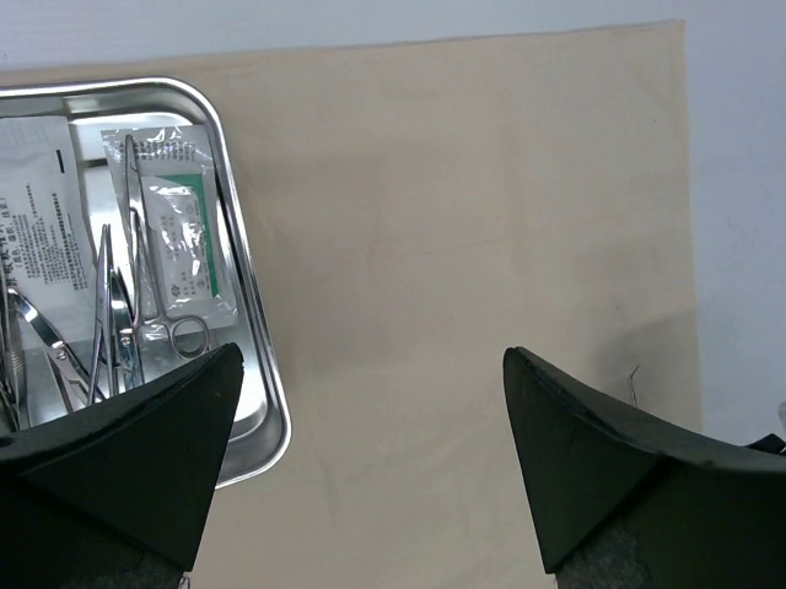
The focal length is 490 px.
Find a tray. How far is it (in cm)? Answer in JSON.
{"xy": [96, 107], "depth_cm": 26.9}
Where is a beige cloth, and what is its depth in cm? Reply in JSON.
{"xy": [457, 201], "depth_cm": 37.7}
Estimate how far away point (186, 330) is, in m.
0.311
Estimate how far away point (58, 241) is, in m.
0.275
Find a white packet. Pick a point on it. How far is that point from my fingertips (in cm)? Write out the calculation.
Where the fingertips would meet: at (374, 355), depth: about 14.9 cm
White packet: at (44, 238), depth: about 27.2 cm
Ahead = object depth - fingertip depth = 27.2 - 14.9 = 12.3 cm
Right of the fingertips: about -19.2 cm
Down from the fingertips: about -5.2 cm
Straight-line distance = sqrt(ahead^2 + right^2 + down^2) = sqrt(12.3^2 + (-19.2)^2 + (-5.2)^2) = 23.4 cm
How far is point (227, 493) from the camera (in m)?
0.338
